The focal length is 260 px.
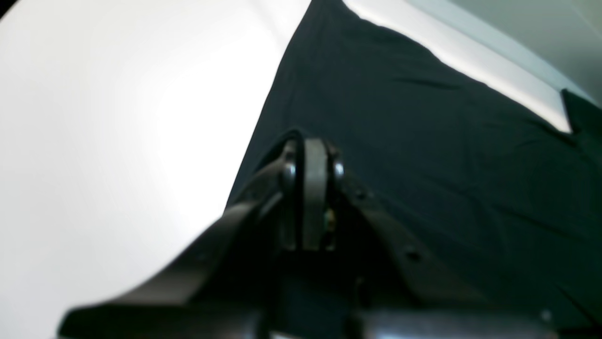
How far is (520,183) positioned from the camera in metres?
0.337

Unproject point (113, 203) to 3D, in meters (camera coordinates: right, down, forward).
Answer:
(-0.146, 0.023, 0.191)

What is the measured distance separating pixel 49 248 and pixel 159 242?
0.218 ft

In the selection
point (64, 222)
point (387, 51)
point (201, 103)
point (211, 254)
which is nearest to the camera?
point (211, 254)

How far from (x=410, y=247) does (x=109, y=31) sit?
12.43 inches

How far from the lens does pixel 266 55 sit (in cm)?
28.5

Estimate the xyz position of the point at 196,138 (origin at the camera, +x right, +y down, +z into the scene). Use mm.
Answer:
(-99, -31, 231)

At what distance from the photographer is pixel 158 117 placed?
0.228 metres

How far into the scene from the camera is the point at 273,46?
29.1cm

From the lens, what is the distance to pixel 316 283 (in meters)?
0.228

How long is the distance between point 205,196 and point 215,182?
0.015 metres

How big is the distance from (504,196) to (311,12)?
0.337 metres

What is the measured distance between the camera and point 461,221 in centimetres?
29.1

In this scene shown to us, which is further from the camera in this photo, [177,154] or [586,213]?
[586,213]

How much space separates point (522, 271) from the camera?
29.0 cm

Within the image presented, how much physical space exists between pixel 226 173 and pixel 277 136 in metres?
0.064

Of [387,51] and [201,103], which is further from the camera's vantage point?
[387,51]

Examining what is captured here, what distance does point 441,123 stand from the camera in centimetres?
33.1

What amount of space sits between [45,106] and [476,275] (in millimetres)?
435

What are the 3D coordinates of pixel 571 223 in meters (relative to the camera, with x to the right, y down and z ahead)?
(0.350, 0.068, 0.331)

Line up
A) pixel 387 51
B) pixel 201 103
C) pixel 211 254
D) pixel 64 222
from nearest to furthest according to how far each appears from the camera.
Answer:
pixel 211 254 → pixel 64 222 → pixel 201 103 → pixel 387 51

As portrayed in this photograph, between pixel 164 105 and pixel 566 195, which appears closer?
pixel 164 105

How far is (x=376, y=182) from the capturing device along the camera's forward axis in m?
0.281
